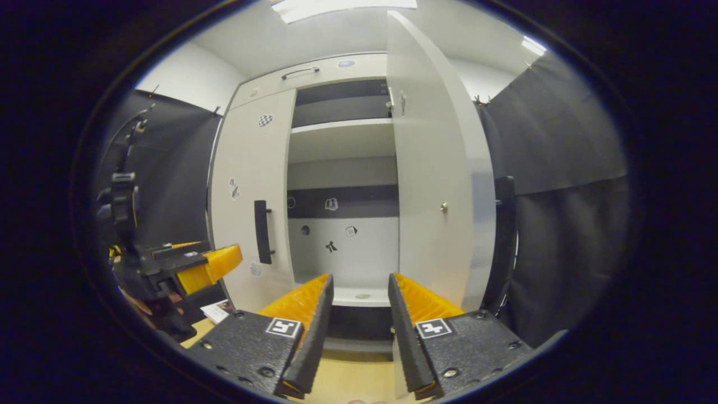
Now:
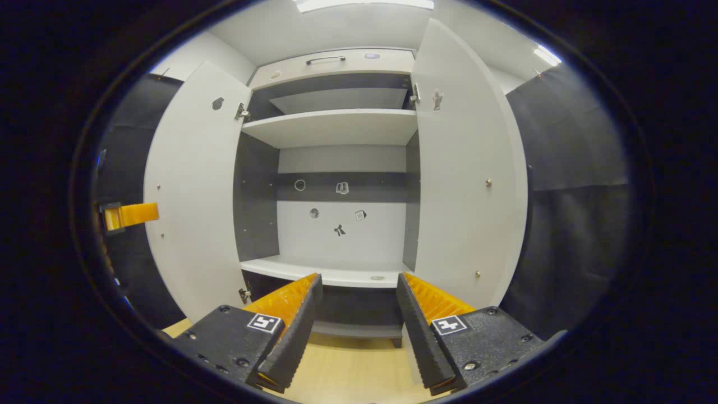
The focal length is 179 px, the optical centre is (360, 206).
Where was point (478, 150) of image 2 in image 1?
[435, 159]
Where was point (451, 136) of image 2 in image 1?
[415, 144]
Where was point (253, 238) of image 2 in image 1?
hidden
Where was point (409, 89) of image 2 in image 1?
[388, 95]
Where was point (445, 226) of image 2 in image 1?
[416, 251]
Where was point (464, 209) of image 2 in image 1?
[429, 235]
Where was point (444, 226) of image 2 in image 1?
[416, 251]
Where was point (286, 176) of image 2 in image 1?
hidden
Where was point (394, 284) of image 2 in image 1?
[380, 304]
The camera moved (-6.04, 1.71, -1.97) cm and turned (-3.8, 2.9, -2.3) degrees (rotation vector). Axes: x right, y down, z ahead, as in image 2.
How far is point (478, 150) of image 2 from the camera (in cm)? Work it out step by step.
In image 1: (435, 159)
Lens distortion: too large to triangulate
Depth ~ 13.1 cm
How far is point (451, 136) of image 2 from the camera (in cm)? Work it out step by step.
In image 1: (415, 144)
Lens distortion: too large to triangulate
Depth ~ 18.5 cm
